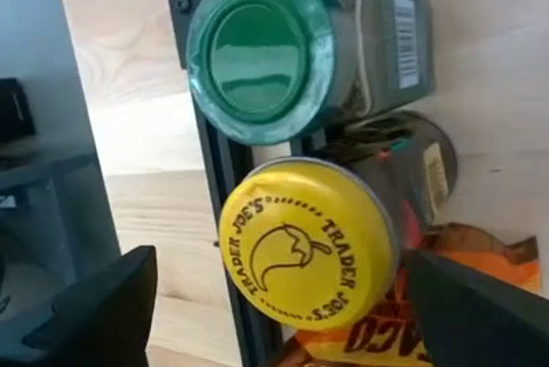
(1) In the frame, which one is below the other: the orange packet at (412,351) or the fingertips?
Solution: In the frame, the orange packet at (412,351) is below the fingertips.
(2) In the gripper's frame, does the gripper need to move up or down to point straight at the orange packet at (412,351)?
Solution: Move down.
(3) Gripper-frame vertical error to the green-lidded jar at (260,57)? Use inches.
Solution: Move the gripper 1.9 inches up.
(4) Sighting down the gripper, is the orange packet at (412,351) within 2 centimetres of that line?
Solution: No
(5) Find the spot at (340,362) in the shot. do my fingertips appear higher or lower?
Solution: The fingertips are higher in the shot.
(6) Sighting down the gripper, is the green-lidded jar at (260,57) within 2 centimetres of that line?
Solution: No
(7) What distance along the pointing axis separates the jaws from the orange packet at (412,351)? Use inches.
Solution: Approx. 0.6 inches.
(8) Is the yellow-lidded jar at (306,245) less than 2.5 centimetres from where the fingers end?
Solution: Yes
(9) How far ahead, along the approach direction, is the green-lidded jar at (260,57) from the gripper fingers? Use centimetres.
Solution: The green-lidded jar at (260,57): 1.7 centimetres.
